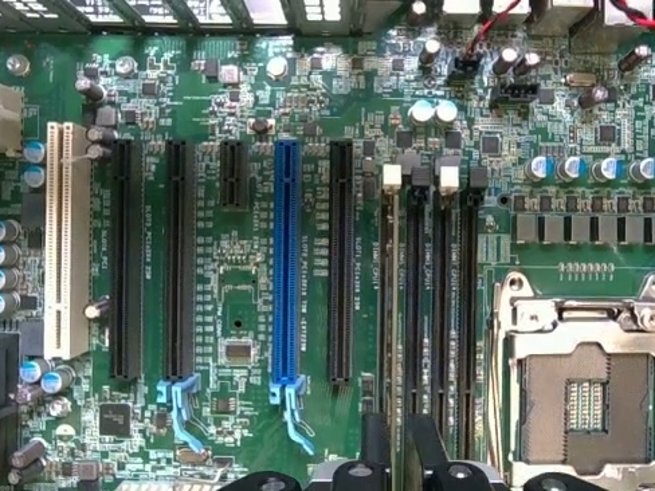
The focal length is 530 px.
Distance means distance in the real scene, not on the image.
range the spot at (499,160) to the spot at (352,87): 6.5 centimeters
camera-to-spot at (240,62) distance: 20.7 centimeters
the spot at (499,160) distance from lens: 20.3 centimeters
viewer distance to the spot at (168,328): 20.1 centimeters
